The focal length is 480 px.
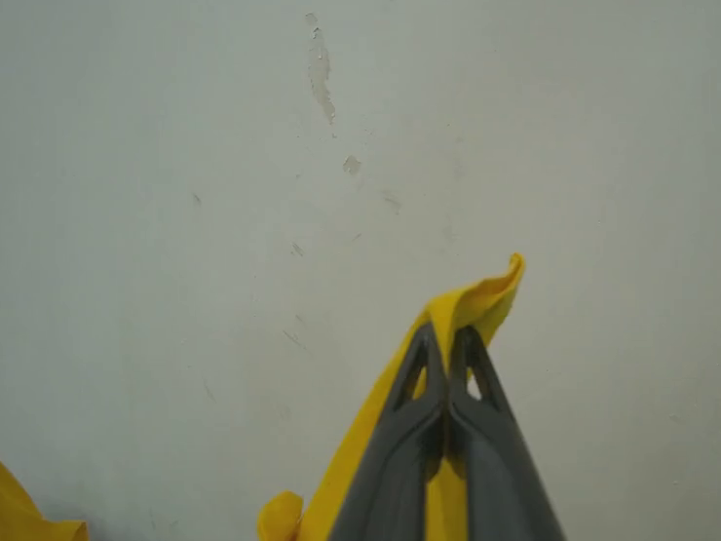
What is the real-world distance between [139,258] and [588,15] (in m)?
0.515

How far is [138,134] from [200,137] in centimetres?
8.4

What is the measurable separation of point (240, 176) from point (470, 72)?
0.250 m

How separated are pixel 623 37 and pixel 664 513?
1.245 ft

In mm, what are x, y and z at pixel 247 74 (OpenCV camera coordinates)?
(-105, -187, 487)

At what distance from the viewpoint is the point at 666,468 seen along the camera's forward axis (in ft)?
1.144

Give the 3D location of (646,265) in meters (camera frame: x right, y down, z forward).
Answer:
(0.218, -0.004, 0.339)

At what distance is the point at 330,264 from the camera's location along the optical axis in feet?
1.562

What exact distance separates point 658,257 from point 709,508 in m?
0.207

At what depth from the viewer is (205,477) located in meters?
0.612

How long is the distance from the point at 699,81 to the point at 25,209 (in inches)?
29.50

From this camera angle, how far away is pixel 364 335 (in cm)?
46.7

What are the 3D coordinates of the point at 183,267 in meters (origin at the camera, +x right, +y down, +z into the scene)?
(-0.187, -0.003, 0.560)

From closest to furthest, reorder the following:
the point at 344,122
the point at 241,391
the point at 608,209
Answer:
1. the point at 608,209
2. the point at 344,122
3. the point at 241,391

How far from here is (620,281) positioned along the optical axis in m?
0.351

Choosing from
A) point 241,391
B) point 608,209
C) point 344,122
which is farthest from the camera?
point 241,391

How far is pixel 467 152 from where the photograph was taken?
1.309 ft

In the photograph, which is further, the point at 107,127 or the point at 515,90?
the point at 107,127

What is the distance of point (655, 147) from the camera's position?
32.7cm

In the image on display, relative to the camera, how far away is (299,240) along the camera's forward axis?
1.603 feet

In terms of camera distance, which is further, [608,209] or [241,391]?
[241,391]

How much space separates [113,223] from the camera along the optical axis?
1.978 feet

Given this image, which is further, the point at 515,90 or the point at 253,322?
the point at 253,322
